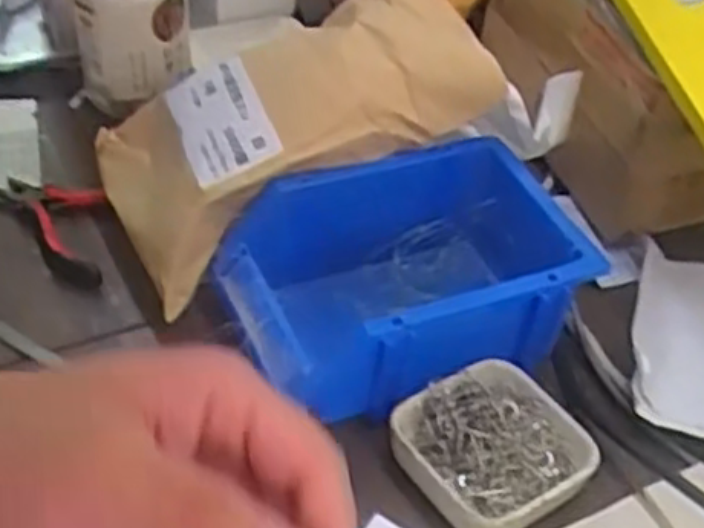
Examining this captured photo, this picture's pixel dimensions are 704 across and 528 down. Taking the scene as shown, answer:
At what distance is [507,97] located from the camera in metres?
0.57

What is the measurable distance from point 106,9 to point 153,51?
0.155 feet

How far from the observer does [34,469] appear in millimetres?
269

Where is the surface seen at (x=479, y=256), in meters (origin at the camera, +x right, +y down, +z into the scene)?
(0.076, -0.005, 0.599)

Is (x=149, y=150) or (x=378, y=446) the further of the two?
(x=149, y=150)

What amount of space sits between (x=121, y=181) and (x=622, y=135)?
0.30m

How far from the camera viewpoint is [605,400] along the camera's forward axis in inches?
21.64

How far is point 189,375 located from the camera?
293mm

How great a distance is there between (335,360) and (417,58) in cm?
17.2

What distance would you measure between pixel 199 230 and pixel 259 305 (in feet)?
0.17

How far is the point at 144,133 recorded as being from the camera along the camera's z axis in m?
0.60

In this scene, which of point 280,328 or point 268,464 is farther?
point 280,328

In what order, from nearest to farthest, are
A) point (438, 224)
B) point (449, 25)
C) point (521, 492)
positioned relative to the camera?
point (521, 492) → point (449, 25) → point (438, 224)

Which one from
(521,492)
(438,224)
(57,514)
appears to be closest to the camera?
(57,514)

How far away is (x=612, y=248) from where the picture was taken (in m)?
0.65

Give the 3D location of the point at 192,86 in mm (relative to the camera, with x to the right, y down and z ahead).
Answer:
(-93, -103, 577)

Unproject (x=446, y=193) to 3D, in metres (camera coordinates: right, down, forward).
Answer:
(0.055, -0.041, 0.589)

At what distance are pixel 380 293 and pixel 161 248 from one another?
5.49 inches

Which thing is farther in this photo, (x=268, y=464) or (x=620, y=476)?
(x=620, y=476)

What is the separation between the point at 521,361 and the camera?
0.54m

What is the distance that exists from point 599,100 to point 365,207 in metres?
0.16

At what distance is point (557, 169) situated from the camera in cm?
66.0

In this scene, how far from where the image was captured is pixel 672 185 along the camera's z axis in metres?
0.62
